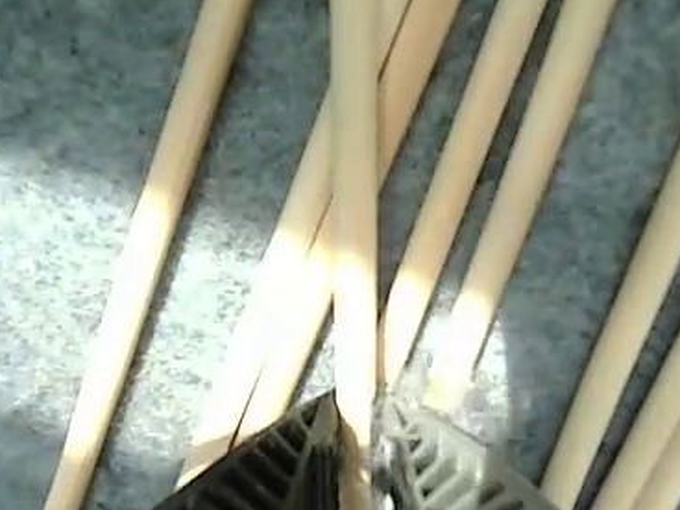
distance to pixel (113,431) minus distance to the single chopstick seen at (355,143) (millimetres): 28
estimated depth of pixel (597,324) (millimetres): 140
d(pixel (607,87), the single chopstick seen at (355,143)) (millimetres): 41
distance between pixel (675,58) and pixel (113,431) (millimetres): 119
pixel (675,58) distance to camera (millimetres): 130
